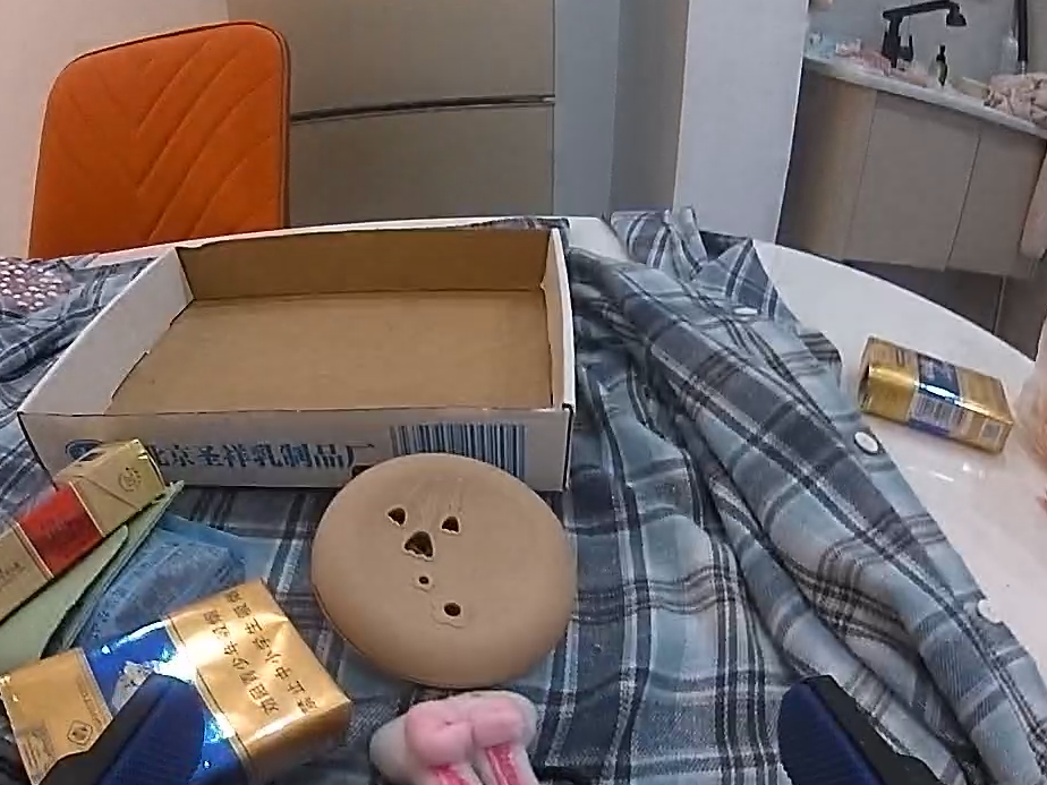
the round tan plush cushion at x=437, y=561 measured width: 8.1 centimeters.
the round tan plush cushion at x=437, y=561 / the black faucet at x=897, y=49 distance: 188.3 centimeters.
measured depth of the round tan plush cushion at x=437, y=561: 20.8 centimeters.
